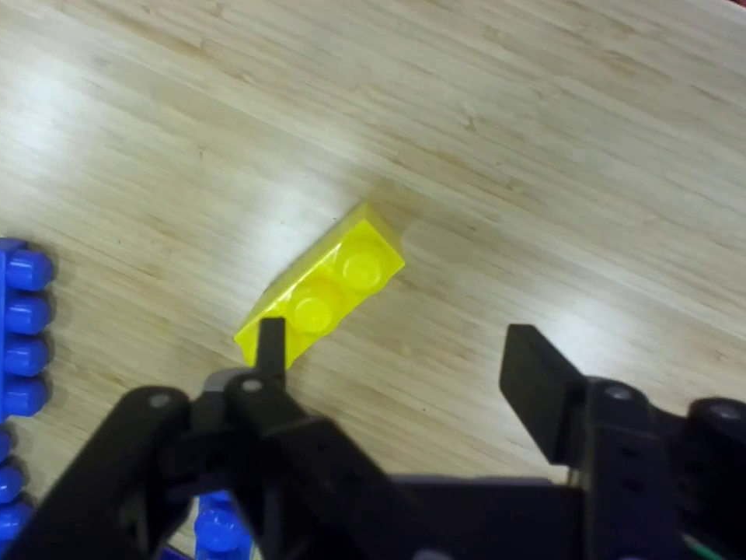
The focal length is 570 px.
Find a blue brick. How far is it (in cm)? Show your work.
Position in the image: (14, 267)
Edge pixels: (12, 415), (14, 239)
Size in pixels = √((14 - 12)² + (415 - 239)²) = 176 px
Physical size ≈ 12.2 cm
Depth = focal length · physical size / size in pixels = 570 · 12.2 / 176 = 39.5 cm
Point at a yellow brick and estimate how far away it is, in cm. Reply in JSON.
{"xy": [342, 271], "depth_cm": 27.5}
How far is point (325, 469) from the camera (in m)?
0.088
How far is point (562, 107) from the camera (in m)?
0.322
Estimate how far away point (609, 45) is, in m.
0.311
